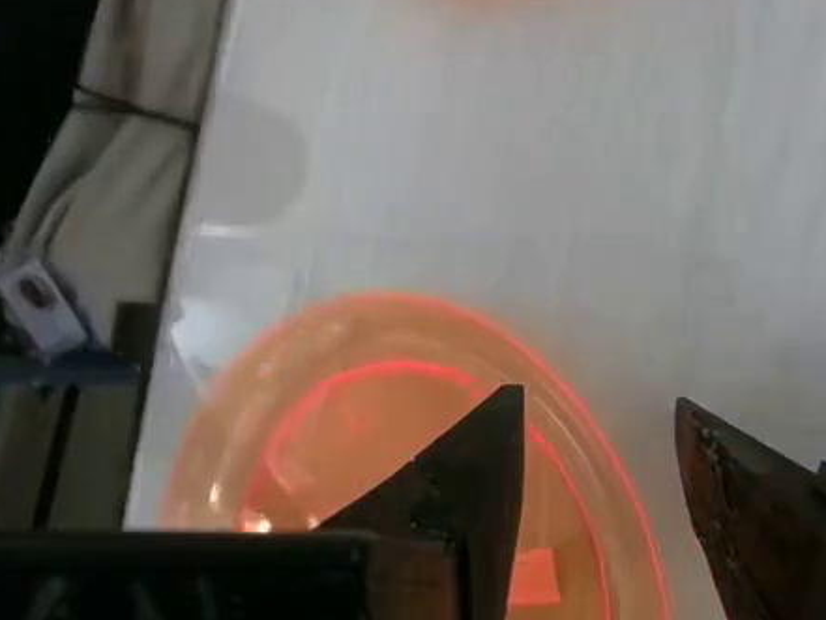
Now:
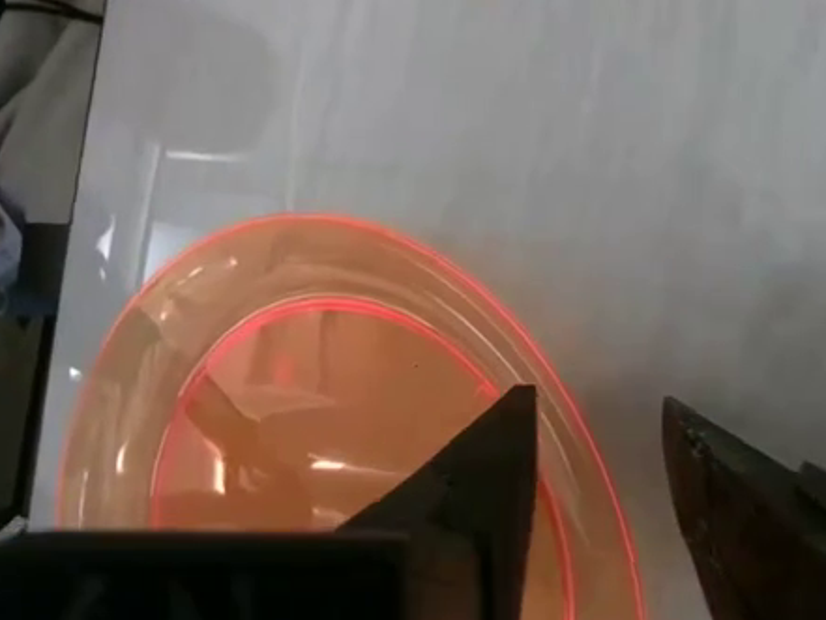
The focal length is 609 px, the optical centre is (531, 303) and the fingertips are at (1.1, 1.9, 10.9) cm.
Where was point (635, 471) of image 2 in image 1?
[660, 492]
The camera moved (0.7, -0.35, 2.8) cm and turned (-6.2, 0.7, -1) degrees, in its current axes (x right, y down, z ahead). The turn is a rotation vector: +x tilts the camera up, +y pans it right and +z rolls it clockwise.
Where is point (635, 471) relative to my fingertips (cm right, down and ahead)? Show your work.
Same point in image 1: (660, 492)
Lens distortion: small
With the camera's turn undone = (660, 492) rotated by (6.2, -0.7, 1) degrees = (646, 424)
Shift in y = 424 - 471 = -47 px
Pixels from centre = 424 - 303 = 121 px
Depth = (focal length × move down - pixels from centre × move ahead) / shift = (609 × (-0.35) - 121 × 2.8) / (-47) = (-213.15 - 338.8) / (-47) = -551.95 / (-47) = 11.7 cm
Right of the camera = (x - centre x) × depth / focal length = (635 - 531) × 11.7 / 609 = 2.0 cm
Down from the camera = (y - centre y) × depth / focal length = (471 - 303) × 11.7 / 609 = 3.2 cm
Offset = (right, down, depth) - fingertips = (2.0, 3.2, 11.7) - (1.1, 1.9, 10.9) = (0.9, 1.3, 0.8) cm
Between the fingers? maybe
